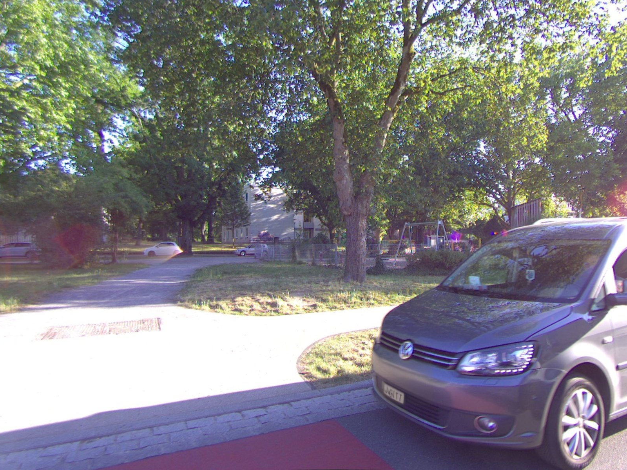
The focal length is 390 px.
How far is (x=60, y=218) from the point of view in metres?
15.6

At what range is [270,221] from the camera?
64.2m

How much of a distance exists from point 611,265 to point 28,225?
18791mm

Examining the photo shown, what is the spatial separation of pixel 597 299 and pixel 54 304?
9.01 meters

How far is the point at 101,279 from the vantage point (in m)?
12.0

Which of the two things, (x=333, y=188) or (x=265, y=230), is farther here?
(x=265, y=230)

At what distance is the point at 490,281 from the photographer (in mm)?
4196

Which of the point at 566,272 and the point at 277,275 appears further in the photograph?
the point at 277,275

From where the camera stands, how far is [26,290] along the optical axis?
29.3 ft

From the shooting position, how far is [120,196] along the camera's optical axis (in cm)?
1980

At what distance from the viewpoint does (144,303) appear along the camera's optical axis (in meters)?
8.16

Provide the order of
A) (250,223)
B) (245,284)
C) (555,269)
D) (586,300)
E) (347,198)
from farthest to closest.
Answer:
(250,223)
(347,198)
(245,284)
(555,269)
(586,300)

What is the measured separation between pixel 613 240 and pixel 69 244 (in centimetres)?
1866

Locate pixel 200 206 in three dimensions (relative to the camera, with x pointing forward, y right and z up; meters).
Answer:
(32.16, -9.12, 2.20)

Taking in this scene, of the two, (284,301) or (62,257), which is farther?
(62,257)

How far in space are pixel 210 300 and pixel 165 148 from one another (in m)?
4.44

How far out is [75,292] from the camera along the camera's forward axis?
30.0ft

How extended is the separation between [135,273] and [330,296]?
8.14 m

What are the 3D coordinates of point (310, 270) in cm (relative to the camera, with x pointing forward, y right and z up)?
(1374, -9, -122)

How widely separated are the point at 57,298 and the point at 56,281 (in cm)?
284

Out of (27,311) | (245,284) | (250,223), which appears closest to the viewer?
(27,311)

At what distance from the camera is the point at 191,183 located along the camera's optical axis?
26.5 metres

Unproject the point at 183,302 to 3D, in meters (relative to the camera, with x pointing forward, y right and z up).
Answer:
(8.22, -2.70, -1.36)
